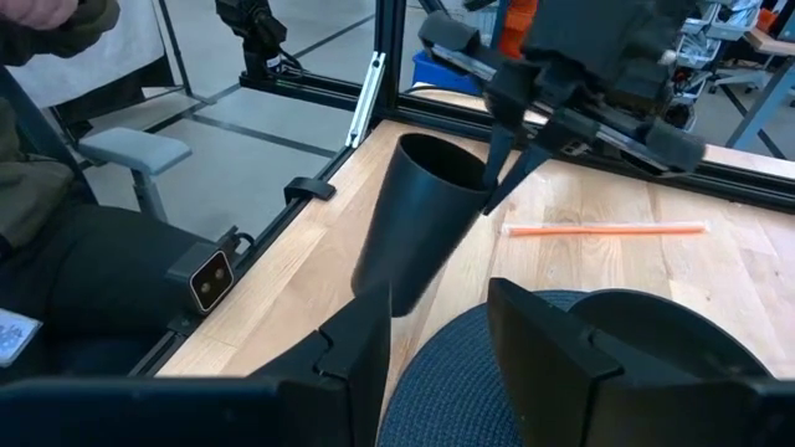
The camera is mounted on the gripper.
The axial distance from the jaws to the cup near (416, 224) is 155 millimeters.
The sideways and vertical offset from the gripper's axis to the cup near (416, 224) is 1 millimeter right and 38 millimeters down.
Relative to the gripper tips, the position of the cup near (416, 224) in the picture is higher.
